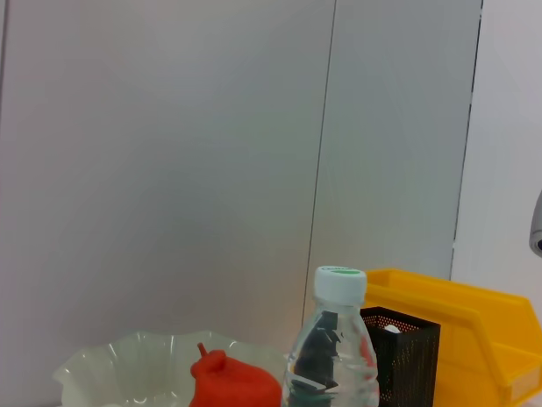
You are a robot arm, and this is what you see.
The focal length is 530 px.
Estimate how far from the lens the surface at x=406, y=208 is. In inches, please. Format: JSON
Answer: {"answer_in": 34.6}
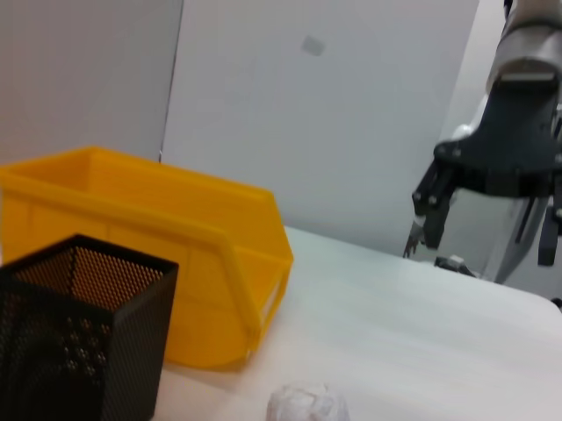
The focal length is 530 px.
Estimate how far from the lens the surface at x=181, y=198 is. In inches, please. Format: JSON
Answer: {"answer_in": 19.6}
